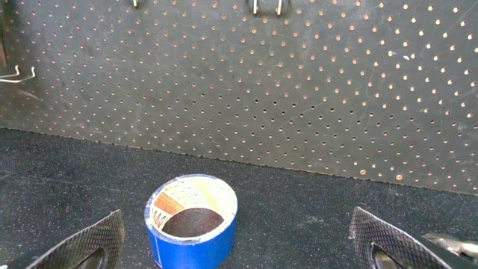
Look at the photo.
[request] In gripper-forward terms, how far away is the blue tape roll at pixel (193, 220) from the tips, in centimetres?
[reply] 13.1 centimetres
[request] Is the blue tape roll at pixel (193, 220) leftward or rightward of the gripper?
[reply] left
